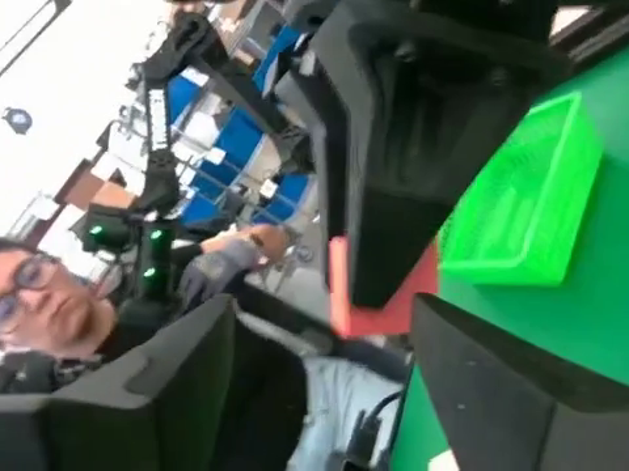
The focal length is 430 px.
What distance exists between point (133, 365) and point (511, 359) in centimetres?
6.1

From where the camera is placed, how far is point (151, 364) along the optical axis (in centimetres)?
6.5

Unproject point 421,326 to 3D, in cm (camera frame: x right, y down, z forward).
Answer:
(2.4, 2.1, 10.0)

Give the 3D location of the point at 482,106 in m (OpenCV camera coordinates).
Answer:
(0.044, -0.034, 0.114)

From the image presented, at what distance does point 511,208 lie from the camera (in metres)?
0.406

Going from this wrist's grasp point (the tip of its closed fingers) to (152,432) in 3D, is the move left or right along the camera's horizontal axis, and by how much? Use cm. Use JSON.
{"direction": "left", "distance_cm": 2.3}

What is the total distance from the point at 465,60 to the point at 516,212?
1.098 feet

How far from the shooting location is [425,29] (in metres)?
0.097

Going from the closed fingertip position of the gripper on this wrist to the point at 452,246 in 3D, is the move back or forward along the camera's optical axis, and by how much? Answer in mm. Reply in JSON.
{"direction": "forward", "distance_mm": 279}

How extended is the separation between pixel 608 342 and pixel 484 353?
0.265m

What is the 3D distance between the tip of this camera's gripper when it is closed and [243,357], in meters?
0.584

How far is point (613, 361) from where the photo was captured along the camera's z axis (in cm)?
27.4

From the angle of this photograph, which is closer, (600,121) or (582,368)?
(582,368)

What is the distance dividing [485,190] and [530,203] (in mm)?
40

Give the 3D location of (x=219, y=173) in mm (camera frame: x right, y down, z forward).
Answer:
(-639, -415, 2786)

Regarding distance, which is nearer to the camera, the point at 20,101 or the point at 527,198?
the point at 527,198

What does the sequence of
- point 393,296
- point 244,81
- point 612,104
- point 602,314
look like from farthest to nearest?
point 244,81
point 612,104
point 602,314
point 393,296

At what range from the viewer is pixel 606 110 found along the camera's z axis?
0.384m

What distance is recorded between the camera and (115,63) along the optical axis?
2.662 meters

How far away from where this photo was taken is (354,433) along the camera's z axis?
0.393 meters

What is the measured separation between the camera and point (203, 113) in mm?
2874

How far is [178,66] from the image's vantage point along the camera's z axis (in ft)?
1.963

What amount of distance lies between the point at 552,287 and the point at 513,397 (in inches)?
12.11

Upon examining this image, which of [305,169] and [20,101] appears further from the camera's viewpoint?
[20,101]

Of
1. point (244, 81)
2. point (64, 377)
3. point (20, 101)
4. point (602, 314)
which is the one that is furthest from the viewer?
point (20, 101)

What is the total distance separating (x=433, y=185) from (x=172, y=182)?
555mm

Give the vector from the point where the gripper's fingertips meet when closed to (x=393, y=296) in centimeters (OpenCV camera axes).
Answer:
(2.3, 0.0, 2.4)
